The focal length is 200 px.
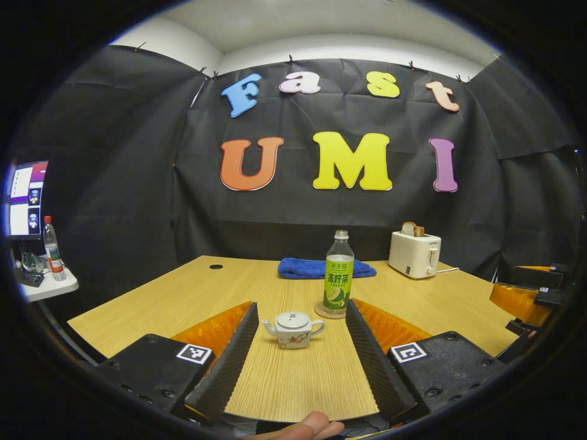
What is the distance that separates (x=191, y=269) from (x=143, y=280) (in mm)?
334

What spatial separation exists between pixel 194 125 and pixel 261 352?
112.4cm

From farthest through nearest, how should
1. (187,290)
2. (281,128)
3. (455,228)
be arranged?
(281,128) > (455,228) > (187,290)

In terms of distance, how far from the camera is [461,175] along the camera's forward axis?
60.0 cm

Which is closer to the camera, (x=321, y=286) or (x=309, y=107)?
(x=321, y=286)

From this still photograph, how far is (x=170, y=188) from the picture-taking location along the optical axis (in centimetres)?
81.5

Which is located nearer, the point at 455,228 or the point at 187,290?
the point at 187,290

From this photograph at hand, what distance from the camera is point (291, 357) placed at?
0.24 metres

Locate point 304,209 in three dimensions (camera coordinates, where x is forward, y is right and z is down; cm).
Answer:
(76.4, 4.4, -4.5)

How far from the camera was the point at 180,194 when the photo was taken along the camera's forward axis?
83.2cm

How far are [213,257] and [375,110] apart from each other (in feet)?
3.42

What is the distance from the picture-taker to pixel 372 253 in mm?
736

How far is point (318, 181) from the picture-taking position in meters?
0.76

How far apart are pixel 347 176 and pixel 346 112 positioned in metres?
0.36

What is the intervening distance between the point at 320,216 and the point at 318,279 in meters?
0.29

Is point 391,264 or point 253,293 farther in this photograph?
point 391,264

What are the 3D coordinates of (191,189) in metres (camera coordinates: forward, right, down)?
(0.826, -0.481, -0.163)

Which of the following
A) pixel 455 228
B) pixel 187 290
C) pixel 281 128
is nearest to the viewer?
pixel 187 290

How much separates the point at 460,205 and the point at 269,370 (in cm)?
92.7

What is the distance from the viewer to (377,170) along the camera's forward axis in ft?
2.33

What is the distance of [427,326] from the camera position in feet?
0.87

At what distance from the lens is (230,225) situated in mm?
811

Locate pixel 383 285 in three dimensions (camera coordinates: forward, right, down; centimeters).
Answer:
(50.3, 26.2, 21.7)
